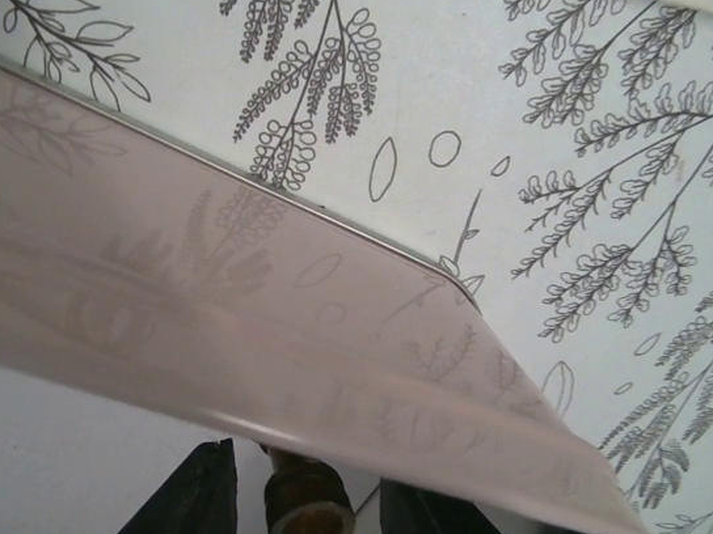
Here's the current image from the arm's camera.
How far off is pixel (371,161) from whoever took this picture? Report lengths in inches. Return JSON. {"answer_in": 3.8}
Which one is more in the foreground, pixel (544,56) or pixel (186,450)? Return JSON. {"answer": "pixel (544,56)"}
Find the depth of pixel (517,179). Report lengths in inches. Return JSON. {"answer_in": 4.2}
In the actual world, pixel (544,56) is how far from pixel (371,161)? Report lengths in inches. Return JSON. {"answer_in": 1.3}
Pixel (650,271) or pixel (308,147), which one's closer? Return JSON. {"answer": "pixel (308,147)"}
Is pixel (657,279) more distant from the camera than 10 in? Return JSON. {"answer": false}
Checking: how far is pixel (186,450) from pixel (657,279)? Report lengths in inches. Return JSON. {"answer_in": 4.2}
